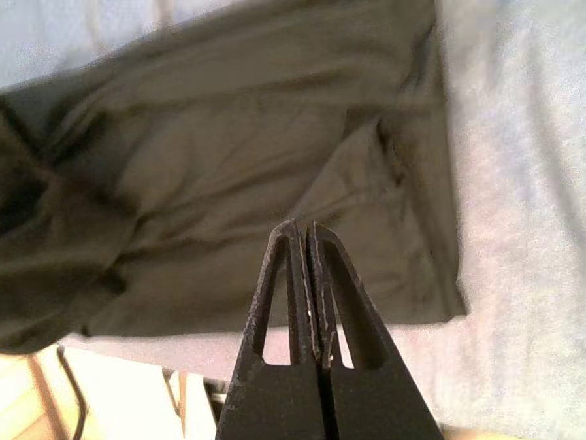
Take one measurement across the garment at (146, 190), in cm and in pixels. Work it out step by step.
Physical size ~ 24.5 cm
Edge pixels: (135, 43), (157, 334)
Size in pixels = sqrt((157 - 135)**2 + (334 - 43)**2) = 292 px
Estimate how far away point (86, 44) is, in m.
0.32
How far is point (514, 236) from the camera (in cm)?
25.2
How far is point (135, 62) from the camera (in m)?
0.29
